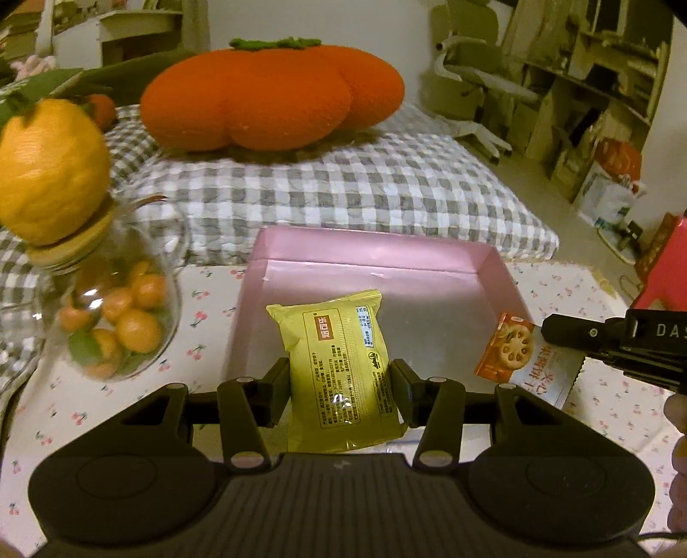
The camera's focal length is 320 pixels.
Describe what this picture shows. A black gripper holds a yellow packet over a pink tray on a floral cloth, while another black gripper at the right holds an orange and white packet, with a glass pitcher of small orange fruits on the left and an orange cushion on a checked cover behind.
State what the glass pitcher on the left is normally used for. It is normally used for holding and pouring drinks.
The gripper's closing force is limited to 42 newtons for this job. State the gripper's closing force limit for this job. 42 newtons
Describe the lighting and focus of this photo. The scene is indoors with fairly soft, slightly dim lighting, and the nearby objects are reasonably sharp.
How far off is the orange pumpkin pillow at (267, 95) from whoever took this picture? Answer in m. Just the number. 0.264
